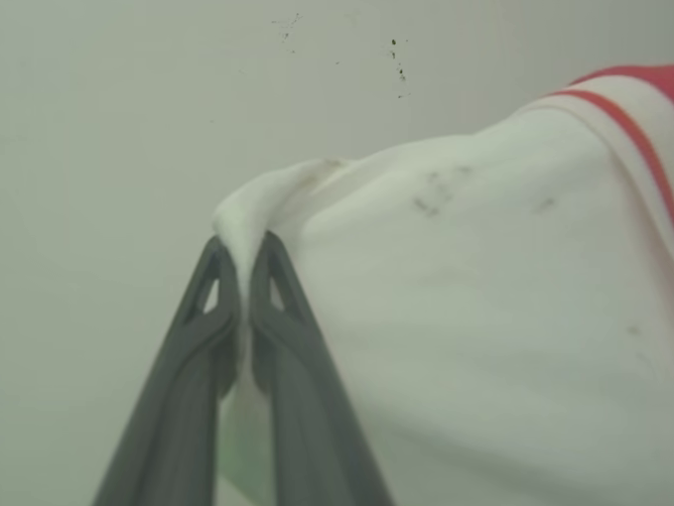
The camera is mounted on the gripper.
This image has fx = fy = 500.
If you measured straight from point (359, 116) to point (147, 19) with a ruler, what would you get?
roughly 21.0 centimeters

What distance is point (359, 116) from the camera at?
Depth: 42.9 centimeters.

Quick one: depth of point (171, 179)?
Maybe 44.1 centimeters.

What is the depth value of point (482, 76)?
Depth: 43.5 centimeters.

